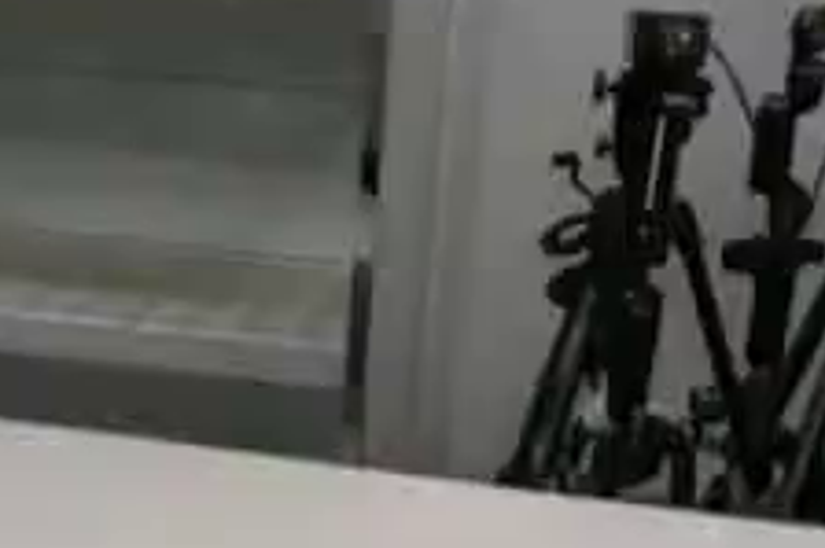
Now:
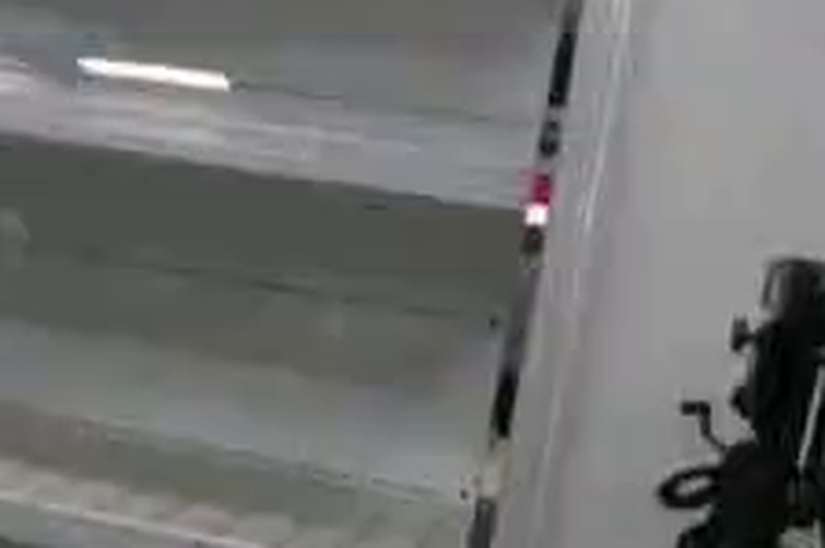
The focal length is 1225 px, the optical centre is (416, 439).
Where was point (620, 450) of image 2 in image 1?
[509, 206]
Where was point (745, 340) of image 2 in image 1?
[605, 91]
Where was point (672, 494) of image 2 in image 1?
[554, 241]
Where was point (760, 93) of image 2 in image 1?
out of view
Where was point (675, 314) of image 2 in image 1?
[552, 69]
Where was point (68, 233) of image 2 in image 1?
out of view
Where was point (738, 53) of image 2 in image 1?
out of view
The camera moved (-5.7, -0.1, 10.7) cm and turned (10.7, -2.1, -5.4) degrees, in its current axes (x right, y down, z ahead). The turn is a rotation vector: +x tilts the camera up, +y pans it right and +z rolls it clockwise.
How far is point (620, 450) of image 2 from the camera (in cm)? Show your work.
Same point in image 1: (509, 206)
Lens distortion: small
Corrected for the turn = (509, 206) rotated by (-10.7, 2.1, 5.4) degrees = (563, 448)
Parallax in x = 563 − 620 = -57 px
Pixels from centre = 563 − 416 = 147 px
Depth = (focal length × move right − pixels from centre × move ahead) / parallax = (1225 × (-5.7) − 147 × 10.7) / (-57) = (-6982.5 − 1572.9) / (-57) = -8555.4 / (-57) = 150.1 cm
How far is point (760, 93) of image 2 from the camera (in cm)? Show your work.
Same point in image 1: out of view, so can't triangulate
Depth by eye ≈ 147.8 cm
